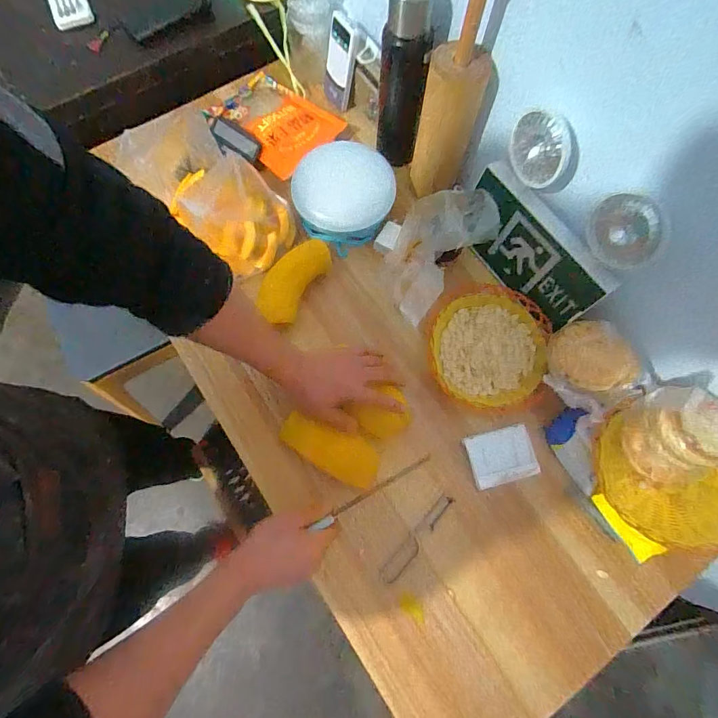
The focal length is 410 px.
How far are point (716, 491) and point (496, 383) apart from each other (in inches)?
12.53

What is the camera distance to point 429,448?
2.090 feet

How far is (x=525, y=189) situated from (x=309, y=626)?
4.305ft

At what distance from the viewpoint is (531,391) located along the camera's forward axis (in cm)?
64.9

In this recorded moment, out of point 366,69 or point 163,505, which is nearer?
point 366,69

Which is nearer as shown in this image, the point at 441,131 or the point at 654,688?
the point at 441,131

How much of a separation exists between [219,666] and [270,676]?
0.161 m

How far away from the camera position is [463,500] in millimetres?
608

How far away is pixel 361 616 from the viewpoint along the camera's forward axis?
0.568 metres

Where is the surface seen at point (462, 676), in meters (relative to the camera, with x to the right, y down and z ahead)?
(0.141, 0.430, 0.551)

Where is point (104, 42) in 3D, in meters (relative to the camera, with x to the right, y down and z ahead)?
(-0.513, -0.638, 0.819)

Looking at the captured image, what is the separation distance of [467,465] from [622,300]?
0.339 metres

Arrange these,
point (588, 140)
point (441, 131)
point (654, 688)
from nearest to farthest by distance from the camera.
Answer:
point (588, 140) < point (441, 131) < point (654, 688)

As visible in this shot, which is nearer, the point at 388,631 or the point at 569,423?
the point at 388,631

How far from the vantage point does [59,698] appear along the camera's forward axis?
319mm

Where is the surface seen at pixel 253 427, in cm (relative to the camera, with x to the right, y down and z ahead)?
(-17.2, 11.2, 66.2)

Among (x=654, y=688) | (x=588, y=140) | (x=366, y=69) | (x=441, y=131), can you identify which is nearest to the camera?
(x=588, y=140)

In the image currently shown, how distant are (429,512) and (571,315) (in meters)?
0.374

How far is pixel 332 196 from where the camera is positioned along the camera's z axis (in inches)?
28.52

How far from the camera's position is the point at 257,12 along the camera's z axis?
82.3 centimetres

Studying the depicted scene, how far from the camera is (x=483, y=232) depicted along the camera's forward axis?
0.576m

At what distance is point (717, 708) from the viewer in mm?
1075

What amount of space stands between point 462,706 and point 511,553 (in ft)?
0.673
